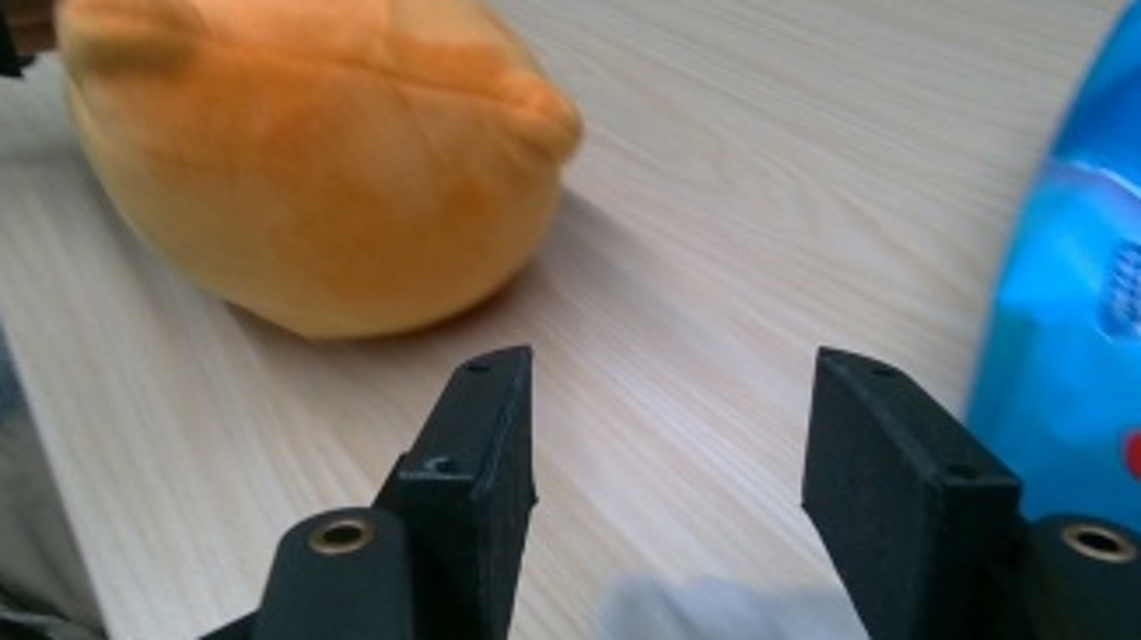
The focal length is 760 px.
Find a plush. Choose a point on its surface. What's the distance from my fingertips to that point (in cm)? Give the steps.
Where the fingertips would meet: at (657, 394), depth ≈ 11.2 cm
Plush: at (327, 124), depth ≈ 18.5 cm
Forward = object depth - fingertip depth = 18.5 - 11.2 = 7.3 cm
Right of the fingertips ≈ -7.5 cm
Down from the fingertips ≈ -6.1 cm
Straight-line distance = √(forward² + right² + down²) = √(7.3² + (-7.5)² + (-6.1)²) = 12.1 cm
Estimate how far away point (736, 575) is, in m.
0.173
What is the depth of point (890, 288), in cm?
23.9
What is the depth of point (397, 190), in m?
0.195
